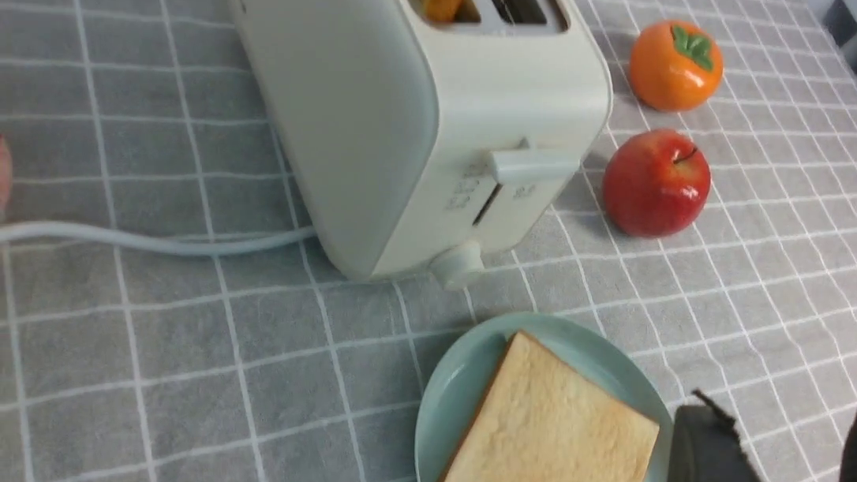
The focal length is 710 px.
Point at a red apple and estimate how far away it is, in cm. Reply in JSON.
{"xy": [657, 177], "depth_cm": 51.6}
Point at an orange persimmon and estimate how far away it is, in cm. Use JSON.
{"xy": [675, 64], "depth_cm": 61.6}
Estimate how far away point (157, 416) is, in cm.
35.0
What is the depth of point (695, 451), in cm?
9.5
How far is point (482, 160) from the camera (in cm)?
34.2
